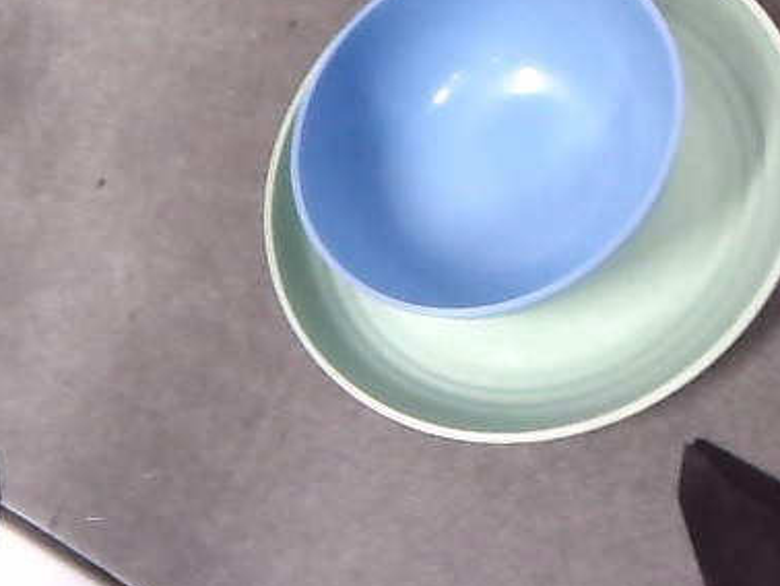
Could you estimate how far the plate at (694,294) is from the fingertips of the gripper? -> 22.6 cm
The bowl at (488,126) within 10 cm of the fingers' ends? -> No
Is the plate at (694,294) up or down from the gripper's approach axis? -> Down
